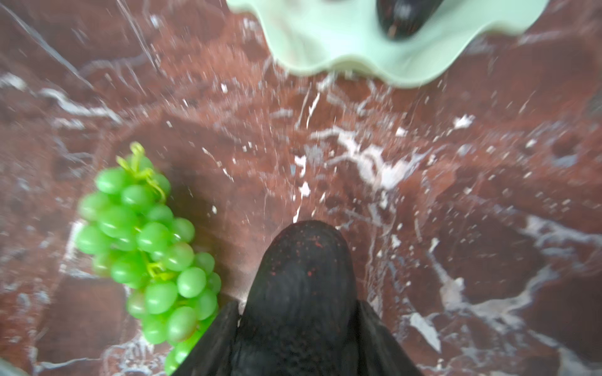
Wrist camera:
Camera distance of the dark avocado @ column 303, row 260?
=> 3.3 inches
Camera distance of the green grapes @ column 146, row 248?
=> 5.4 inches
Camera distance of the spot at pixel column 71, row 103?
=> 9.2 inches
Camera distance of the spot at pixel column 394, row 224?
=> 6.7 inches
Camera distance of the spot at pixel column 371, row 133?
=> 7.3 inches
